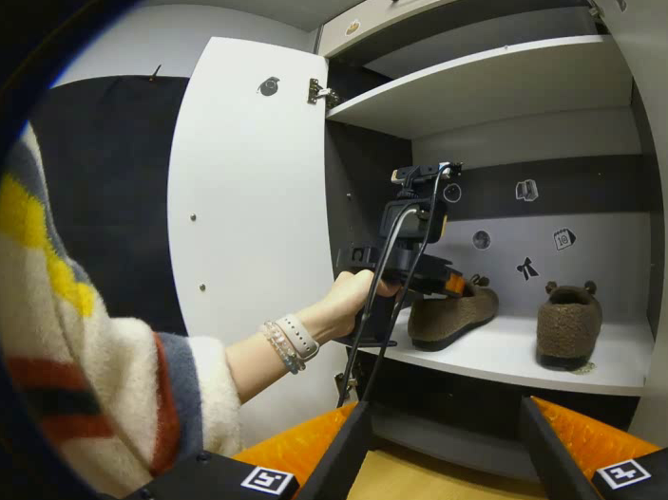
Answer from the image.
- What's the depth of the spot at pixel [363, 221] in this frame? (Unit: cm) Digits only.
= 57.0
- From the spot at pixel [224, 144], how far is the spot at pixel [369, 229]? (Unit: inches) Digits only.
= 12.8
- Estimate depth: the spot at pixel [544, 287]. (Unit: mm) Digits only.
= 461
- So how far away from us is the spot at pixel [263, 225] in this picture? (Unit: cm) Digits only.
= 43.3
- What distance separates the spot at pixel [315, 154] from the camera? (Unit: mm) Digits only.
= 495
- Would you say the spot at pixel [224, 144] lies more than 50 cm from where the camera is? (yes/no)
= no
